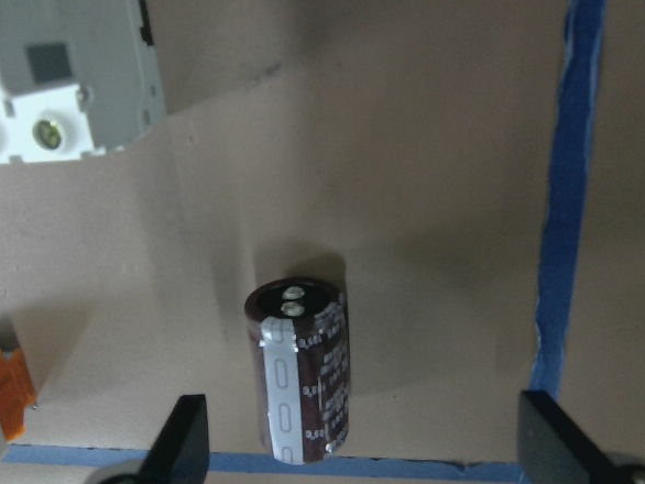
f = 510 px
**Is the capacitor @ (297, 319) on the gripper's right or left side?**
Left for the capacitor @ (297, 319).

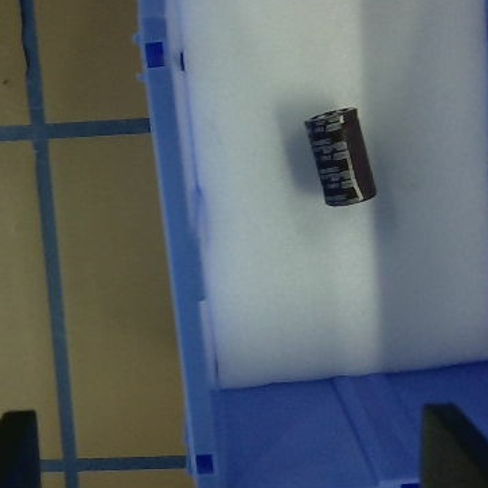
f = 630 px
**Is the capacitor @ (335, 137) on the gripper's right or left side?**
Right for the capacitor @ (335, 137).

